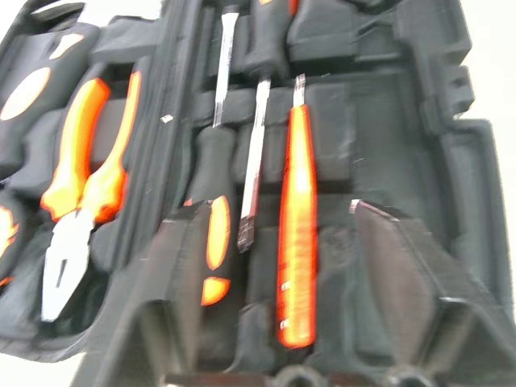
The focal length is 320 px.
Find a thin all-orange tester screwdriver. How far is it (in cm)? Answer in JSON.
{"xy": [295, 226], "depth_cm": 12.9}
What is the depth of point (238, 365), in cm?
11.9
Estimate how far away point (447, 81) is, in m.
0.138
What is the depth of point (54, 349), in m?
0.132
